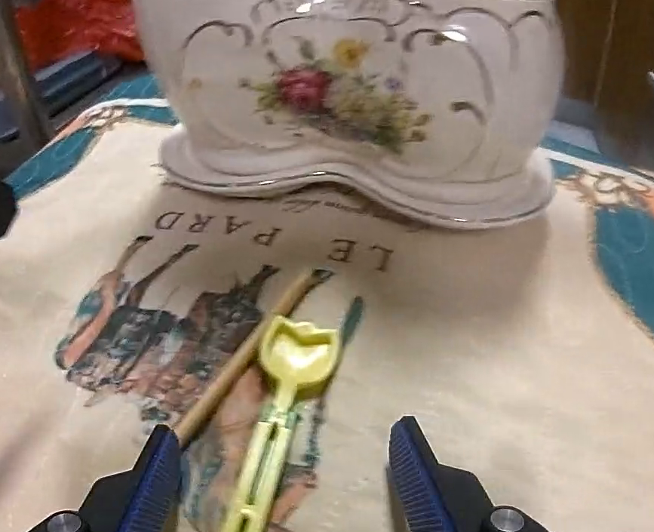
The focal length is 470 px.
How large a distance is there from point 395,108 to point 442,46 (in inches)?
1.11

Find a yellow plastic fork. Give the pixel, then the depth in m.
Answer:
(256, 484), 0.115 m

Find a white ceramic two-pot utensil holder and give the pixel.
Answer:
(346, 69)

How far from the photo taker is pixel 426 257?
18.5 centimetres

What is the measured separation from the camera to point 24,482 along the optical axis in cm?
11.3

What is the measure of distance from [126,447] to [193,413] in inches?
0.95

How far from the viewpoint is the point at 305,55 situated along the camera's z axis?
0.493 feet

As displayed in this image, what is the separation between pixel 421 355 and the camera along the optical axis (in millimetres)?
151

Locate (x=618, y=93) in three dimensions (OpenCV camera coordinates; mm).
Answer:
(839, -515, 1081)

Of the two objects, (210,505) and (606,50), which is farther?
(606,50)

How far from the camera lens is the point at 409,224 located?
0.656ft

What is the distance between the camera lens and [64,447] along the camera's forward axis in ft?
0.41

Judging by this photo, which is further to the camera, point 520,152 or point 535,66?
point 520,152

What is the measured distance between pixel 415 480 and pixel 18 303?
0.575ft

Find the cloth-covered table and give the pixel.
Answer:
(550, 363)

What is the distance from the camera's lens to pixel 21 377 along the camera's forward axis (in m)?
0.14

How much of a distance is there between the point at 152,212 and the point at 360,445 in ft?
0.49

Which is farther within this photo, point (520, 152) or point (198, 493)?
point (520, 152)

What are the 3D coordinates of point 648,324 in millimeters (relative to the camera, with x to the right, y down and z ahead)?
(131, 19, 154)

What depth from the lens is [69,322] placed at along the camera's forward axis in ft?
0.54
